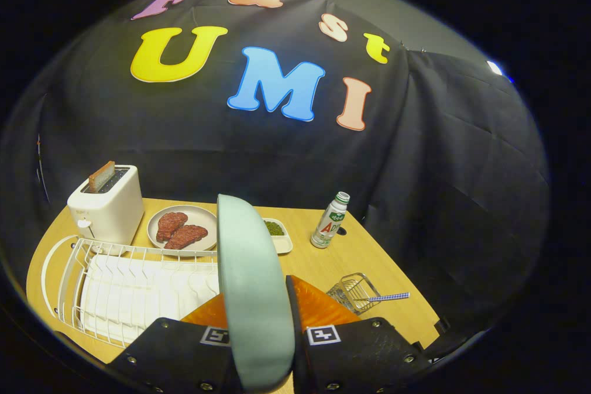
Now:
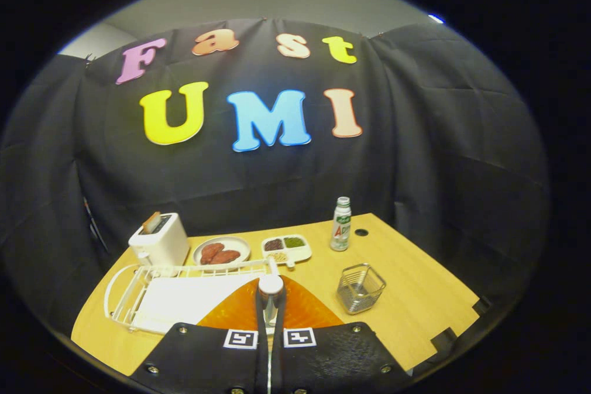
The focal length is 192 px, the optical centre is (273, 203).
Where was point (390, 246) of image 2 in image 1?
[367, 251]
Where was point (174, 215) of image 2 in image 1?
[133, 168]
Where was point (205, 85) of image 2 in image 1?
[224, 31]
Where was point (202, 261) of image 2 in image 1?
[159, 237]
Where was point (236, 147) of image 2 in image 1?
[231, 102]
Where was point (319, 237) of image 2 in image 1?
[298, 227]
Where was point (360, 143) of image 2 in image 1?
[358, 138]
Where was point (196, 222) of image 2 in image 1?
[157, 180]
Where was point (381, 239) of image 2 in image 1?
[359, 243]
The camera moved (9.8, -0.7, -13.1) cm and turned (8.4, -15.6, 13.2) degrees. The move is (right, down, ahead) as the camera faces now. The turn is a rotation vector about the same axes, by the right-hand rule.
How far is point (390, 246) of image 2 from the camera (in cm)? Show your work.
In image 1: (367, 251)
Lens distortion: too large to triangulate
Depth ~ 58.9 cm
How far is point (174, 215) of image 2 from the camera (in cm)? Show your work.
In image 1: (133, 168)
Lens distortion: too large to triangulate
Depth ~ 61.6 cm
